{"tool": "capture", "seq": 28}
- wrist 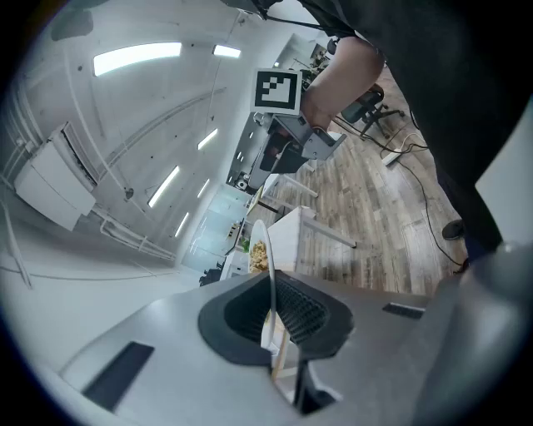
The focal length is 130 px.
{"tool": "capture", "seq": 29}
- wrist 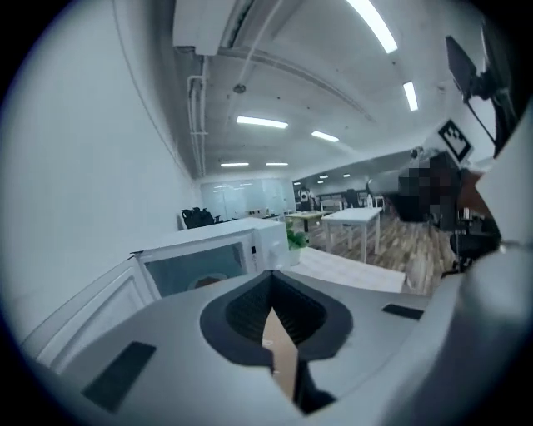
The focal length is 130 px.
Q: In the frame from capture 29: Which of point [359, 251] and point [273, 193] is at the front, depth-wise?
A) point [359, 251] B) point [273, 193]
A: A) point [359, 251]
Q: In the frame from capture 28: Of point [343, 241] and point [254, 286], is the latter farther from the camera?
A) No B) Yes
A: A) No
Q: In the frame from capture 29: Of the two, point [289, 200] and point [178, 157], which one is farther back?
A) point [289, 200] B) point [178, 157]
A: A) point [289, 200]
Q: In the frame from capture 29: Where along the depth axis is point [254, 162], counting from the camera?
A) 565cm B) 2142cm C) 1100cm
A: A) 565cm
